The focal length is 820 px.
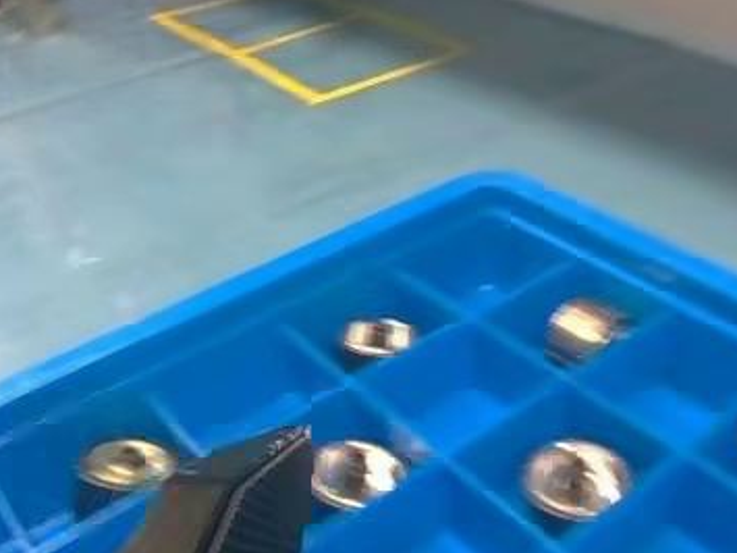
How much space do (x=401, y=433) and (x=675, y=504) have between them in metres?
0.09

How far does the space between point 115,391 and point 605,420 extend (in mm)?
168

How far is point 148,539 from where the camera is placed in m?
0.07

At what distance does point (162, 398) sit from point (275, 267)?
63mm

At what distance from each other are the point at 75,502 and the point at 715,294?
0.769 feet

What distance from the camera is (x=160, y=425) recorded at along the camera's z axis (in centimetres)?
30.6

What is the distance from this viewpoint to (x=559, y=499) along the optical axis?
25.6cm

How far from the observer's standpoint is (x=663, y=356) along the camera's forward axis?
0.996ft

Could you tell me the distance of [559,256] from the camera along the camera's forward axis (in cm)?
34.0

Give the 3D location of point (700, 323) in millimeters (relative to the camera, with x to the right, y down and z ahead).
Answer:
(120, 17, 287)

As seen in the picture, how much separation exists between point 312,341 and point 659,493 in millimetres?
147

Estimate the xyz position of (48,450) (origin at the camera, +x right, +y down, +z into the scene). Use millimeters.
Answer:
(-106, 59, 284)

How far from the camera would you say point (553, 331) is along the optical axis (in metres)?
0.32

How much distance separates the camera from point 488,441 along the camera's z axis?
0.27 meters

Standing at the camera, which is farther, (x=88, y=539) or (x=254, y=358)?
(x=254, y=358)

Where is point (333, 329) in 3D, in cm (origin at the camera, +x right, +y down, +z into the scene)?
(-1.4, 2.2, 33.5)

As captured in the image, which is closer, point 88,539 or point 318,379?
point 88,539

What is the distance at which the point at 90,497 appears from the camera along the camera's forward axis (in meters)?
0.28

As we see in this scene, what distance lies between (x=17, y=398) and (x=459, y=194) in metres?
0.19

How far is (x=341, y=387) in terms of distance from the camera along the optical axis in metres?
0.29
